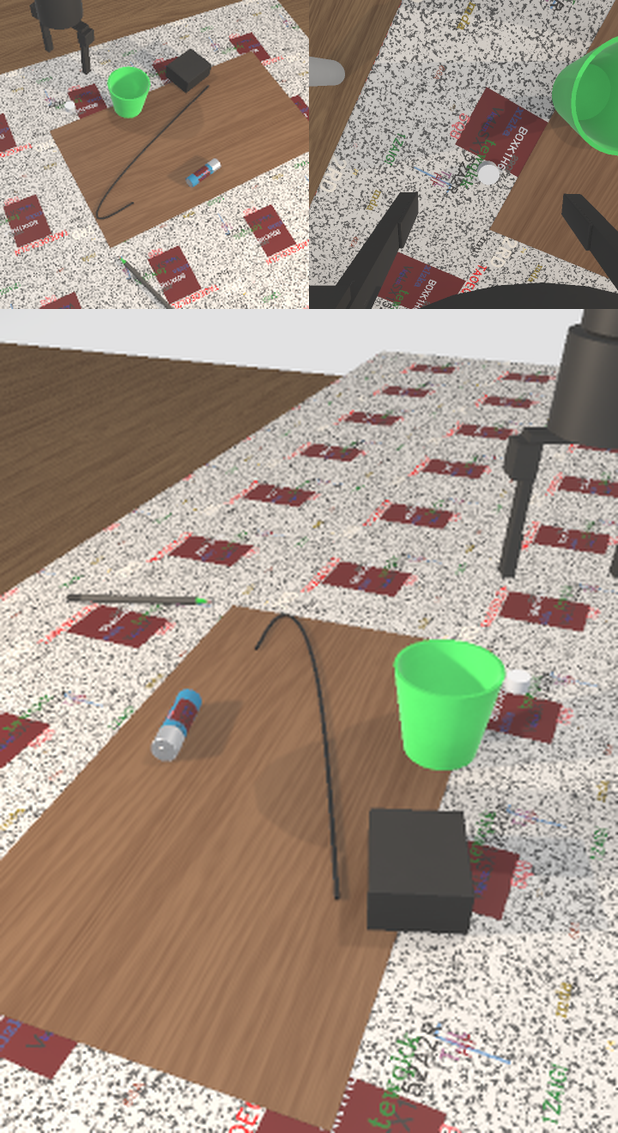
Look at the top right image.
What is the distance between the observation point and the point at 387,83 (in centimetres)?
24.8

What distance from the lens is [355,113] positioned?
254mm

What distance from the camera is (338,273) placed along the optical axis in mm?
298

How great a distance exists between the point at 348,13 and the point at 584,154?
3.339ft

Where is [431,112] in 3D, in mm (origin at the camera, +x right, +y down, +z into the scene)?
(-28, -39, 255)

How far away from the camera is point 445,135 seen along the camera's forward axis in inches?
10.27

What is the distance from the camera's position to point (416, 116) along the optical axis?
0.839ft

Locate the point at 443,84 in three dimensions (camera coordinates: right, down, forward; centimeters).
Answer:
(-1.8, -6.3, 24.9)

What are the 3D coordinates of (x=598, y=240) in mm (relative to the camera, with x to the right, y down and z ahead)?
(55, 35, 110)

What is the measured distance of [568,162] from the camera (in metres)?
0.270

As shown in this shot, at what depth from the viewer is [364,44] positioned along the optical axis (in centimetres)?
101.4

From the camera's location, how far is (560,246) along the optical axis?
294mm

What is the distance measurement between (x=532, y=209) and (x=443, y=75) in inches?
6.30

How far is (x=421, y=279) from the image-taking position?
302mm
